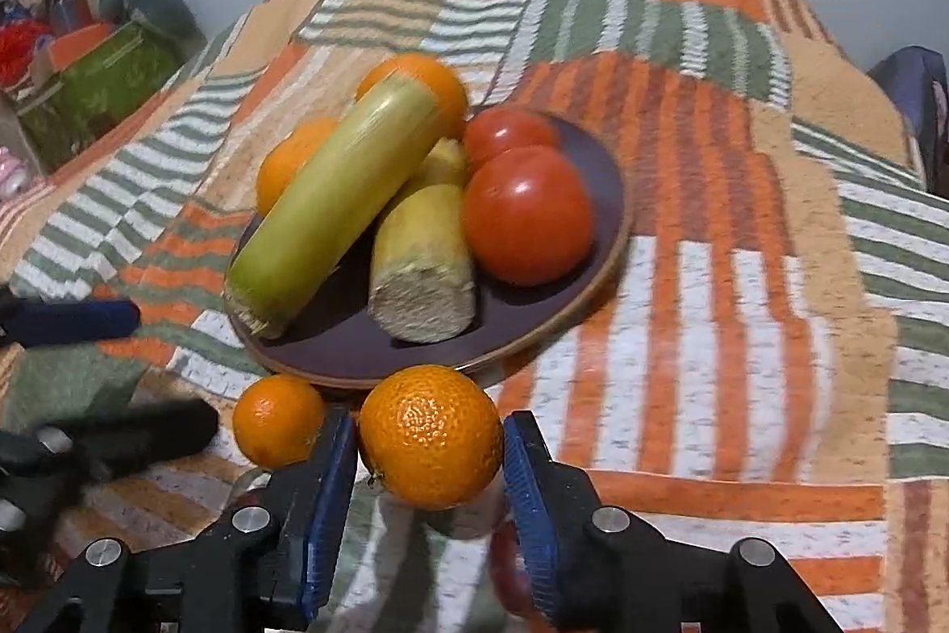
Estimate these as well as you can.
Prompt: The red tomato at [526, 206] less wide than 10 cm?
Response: yes

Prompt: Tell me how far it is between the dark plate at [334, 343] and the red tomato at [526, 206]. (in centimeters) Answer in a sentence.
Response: Going straight from the dark plate at [334, 343] to the red tomato at [526, 206] covers 9.2 cm.

